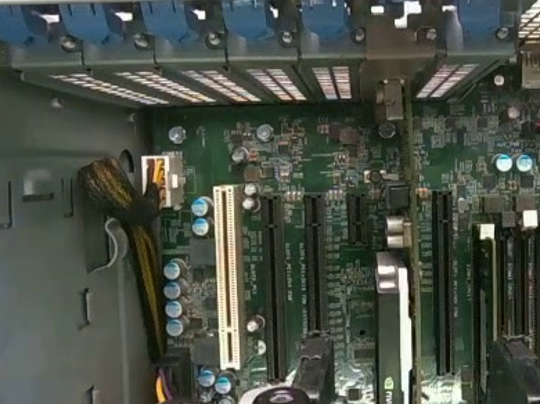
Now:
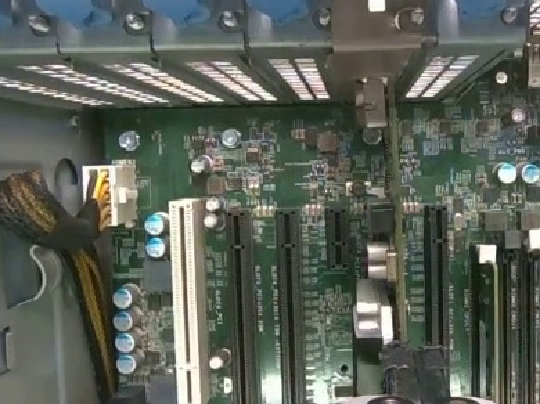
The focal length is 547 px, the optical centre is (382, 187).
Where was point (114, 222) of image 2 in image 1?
[168, 203]
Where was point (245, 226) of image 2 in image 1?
[278, 208]
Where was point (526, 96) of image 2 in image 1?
[521, 96]
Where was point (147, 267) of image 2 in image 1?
[192, 244]
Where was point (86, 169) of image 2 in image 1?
[144, 158]
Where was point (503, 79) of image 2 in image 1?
[500, 81]
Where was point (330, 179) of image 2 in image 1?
[350, 168]
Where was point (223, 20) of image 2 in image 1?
[283, 37]
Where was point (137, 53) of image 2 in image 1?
[214, 62]
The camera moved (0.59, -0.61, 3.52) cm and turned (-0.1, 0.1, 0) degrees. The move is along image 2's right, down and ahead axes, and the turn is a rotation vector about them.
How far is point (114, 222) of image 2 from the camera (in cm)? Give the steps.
In image 1: (168, 203)
Lens distortion: small
With the camera's turn undone = (168, 203) rotated by (0.1, -0.1, 0) degrees = (167, 202)
Shift in x = 167 - 114 = 53 px
Pixels from centre = 167 - 382 = -215 px
Depth = (focal length · move right - pixels from centre · move ahead) / shift = (547 · 0.59 - (-215) · 3.52) / 53 = (322.73 - (-756.8)) / 53 = 1079.53 / 53 = 20.4 cm
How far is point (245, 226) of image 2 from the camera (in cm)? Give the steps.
In image 1: (278, 208)
Lens distortion: small
With the camera's turn undone = (278, 208) rotated by (0.1, -0.1, 0) degrees = (277, 207)
Shift in x = 277 - 245 = 32 px
Pixels from centre = 277 - 382 = -105 px
Depth = (focal length · move right - pixels from centre · move ahead) / shift = (547 · 0.59 - (-105) · 3.52) / 32 = (322.73 - (-369.6)) / 32 = 692.33 / 32 = 21.6 cm
